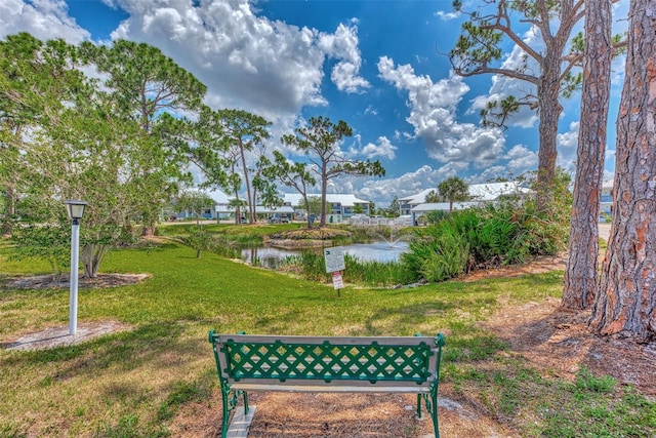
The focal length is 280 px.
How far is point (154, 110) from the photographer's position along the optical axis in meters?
15.7

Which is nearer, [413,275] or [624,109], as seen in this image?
[624,109]

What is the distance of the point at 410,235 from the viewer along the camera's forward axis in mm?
21734

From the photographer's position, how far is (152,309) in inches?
191

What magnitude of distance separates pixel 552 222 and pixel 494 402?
23.4 feet

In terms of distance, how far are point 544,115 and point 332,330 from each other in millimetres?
8542

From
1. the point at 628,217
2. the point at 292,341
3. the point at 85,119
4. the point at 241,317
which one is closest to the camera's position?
the point at 292,341

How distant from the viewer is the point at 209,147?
17219 millimetres

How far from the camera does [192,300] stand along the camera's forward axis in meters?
5.50

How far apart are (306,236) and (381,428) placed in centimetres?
2139

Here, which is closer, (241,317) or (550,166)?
(241,317)

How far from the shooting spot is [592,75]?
3.75m

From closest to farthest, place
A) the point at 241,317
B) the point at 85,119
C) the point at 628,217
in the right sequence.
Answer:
the point at 628,217 < the point at 241,317 < the point at 85,119

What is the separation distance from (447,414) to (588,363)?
1.63 metres

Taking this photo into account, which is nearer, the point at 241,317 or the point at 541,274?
the point at 241,317

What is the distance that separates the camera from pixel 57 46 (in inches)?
473

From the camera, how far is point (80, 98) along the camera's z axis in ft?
32.5

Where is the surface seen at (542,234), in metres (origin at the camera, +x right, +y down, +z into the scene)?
(5.89, 0.42, 7.69)

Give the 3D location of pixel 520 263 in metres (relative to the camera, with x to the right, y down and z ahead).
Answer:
(5.11, 1.17, 7.45)

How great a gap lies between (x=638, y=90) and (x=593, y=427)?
307cm

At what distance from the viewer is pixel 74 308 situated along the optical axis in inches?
148

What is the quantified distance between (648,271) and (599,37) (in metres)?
3.02

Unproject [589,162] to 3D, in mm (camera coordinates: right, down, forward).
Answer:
(3568, -768, 3818)
